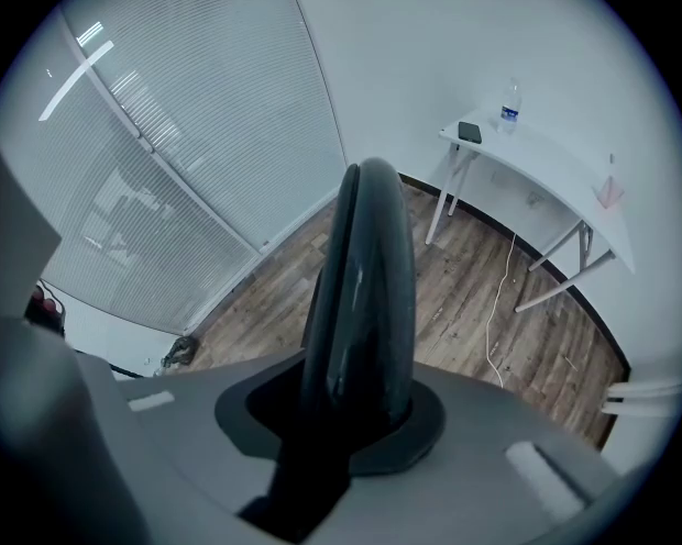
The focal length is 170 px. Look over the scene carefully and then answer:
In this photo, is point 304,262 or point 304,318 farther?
point 304,262

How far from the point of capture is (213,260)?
1071 millimetres

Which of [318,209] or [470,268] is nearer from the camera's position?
[470,268]

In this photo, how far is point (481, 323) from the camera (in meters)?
0.806

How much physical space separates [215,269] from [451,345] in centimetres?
171.7

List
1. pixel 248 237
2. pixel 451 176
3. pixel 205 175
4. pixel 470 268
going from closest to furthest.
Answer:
1. pixel 451 176
2. pixel 205 175
3. pixel 470 268
4. pixel 248 237

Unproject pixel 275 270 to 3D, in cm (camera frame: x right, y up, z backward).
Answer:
(-52.7, 1.1, -127.5)

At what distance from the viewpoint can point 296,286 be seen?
1172 mm

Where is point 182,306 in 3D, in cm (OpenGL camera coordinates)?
(-132.1, -29.4, -104.0)

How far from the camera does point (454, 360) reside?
776mm

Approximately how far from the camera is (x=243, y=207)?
99.4cm

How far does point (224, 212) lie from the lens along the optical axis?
0.922m

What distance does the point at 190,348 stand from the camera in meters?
1.083

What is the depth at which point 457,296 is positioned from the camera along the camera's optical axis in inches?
36.12

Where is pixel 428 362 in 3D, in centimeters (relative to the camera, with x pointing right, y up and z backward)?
(49.2, -50.4, -81.4)

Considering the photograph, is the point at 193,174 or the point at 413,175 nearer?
the point at 193,174

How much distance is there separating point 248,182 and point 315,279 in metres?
0.807

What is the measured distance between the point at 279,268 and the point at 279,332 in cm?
50.1

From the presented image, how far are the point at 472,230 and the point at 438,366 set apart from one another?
0.991m

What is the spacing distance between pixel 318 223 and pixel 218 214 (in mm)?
789

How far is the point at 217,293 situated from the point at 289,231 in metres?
0.863

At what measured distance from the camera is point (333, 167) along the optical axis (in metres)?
1.287

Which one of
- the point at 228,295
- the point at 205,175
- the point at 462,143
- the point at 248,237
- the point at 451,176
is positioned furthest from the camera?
the point at 228,295
